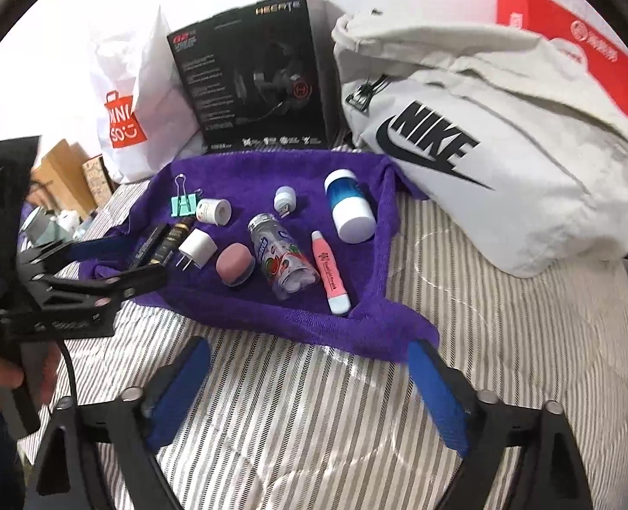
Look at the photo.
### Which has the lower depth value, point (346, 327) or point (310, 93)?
Point (346, 327)

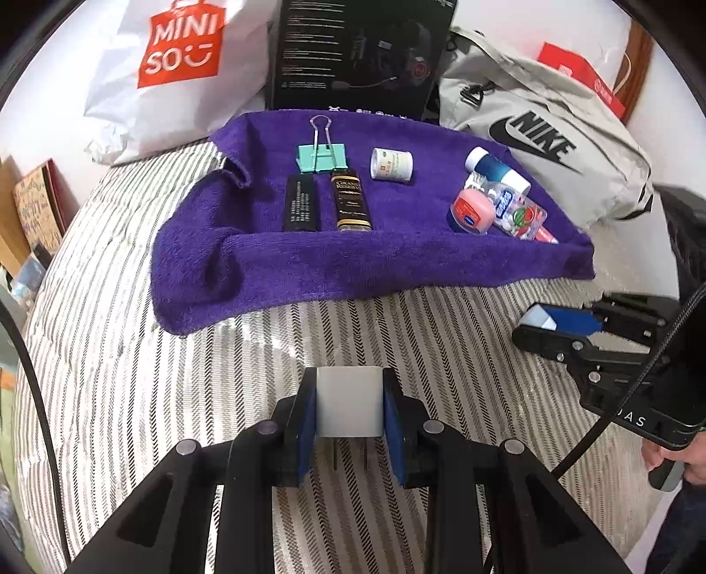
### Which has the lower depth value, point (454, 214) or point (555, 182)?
Point (454, 214)

